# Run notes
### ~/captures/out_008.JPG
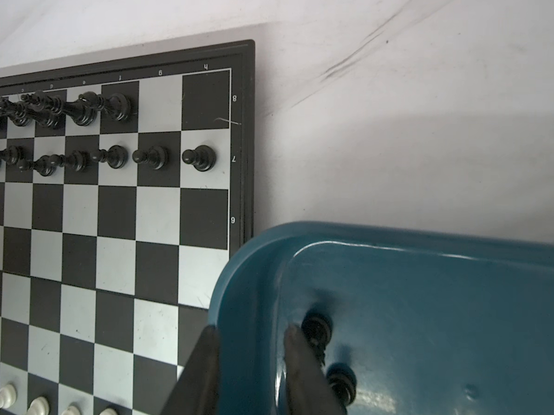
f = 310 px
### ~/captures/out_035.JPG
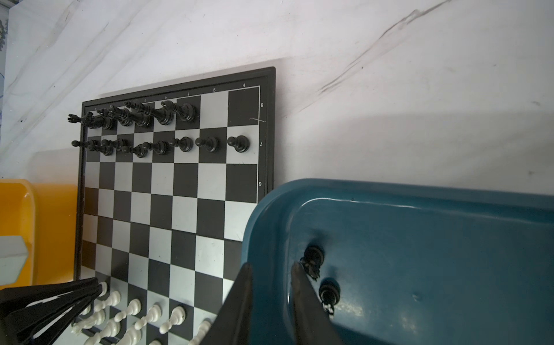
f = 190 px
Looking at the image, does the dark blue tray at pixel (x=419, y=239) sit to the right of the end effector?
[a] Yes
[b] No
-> a
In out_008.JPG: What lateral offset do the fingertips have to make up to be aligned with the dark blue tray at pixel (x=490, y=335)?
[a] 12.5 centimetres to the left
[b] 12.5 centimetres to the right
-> b
